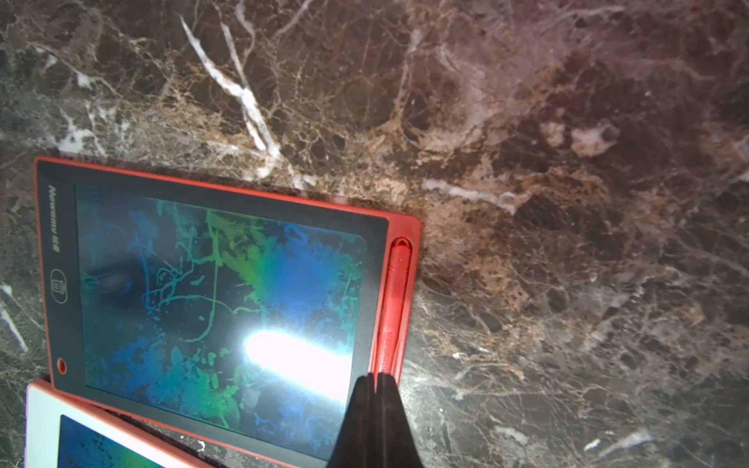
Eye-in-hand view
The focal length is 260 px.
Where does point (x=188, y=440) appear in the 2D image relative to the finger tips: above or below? below
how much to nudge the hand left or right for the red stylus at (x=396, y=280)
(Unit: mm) 11 to the right
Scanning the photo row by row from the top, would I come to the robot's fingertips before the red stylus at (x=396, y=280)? no
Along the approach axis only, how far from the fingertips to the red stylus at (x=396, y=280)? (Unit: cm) 4.2
